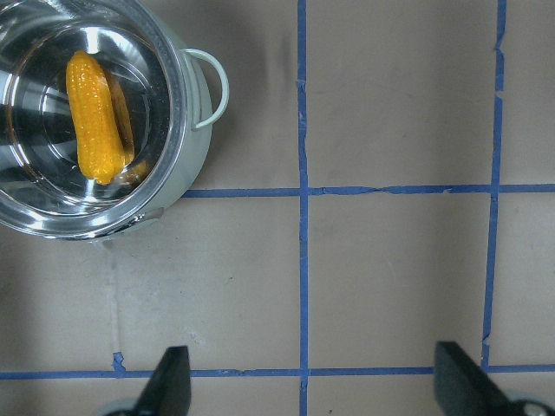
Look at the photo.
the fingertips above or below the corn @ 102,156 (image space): Below.
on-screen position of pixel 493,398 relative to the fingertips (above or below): Below.
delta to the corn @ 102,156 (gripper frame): Left: 7.6 inches / up: 3.4 inches / forward: 10.2 inches.
